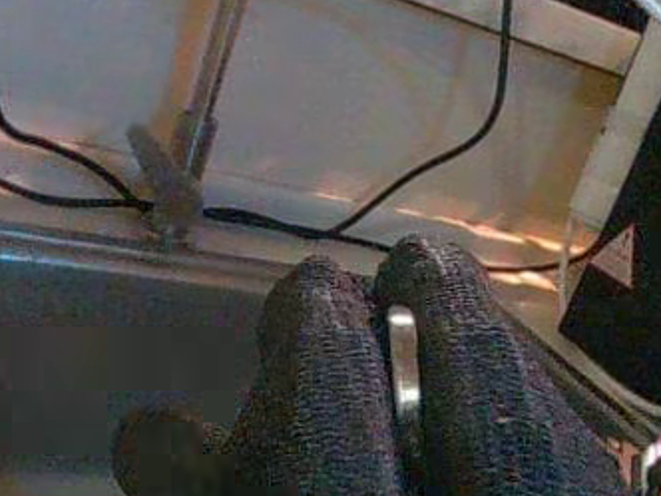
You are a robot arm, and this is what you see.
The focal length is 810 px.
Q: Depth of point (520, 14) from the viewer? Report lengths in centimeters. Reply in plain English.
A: 60.1 cm from the camera.
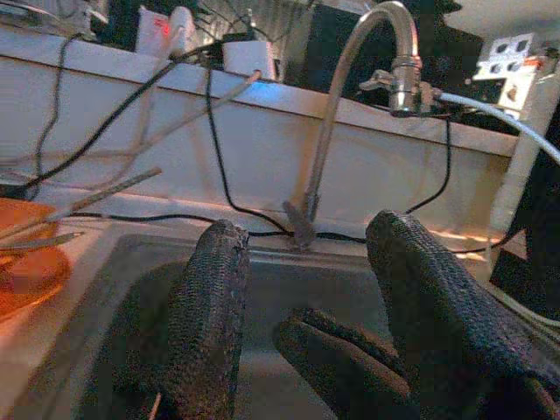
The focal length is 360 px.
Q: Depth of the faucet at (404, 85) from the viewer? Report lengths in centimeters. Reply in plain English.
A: 32.1 cm from the camera.
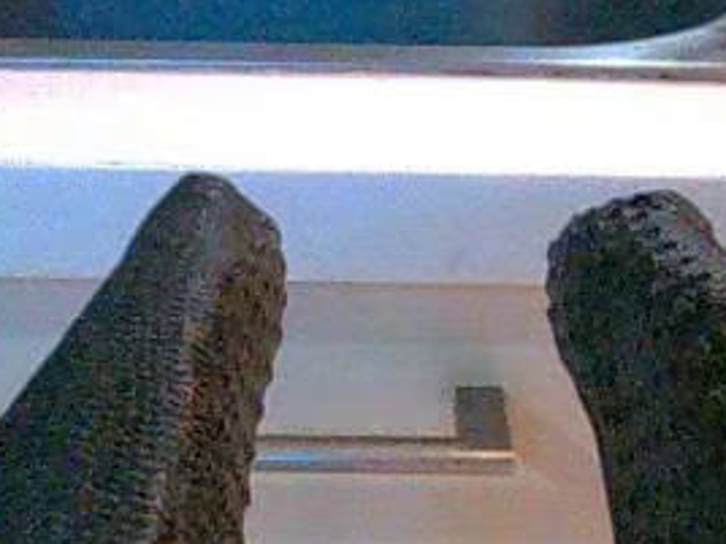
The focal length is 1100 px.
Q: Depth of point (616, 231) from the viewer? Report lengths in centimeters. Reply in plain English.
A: 9.5 cm from the camera.
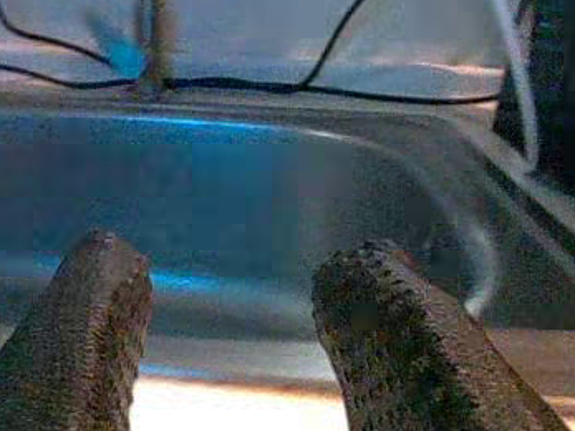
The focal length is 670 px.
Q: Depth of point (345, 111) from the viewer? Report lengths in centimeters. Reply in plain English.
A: 60.6 cm from the camera.
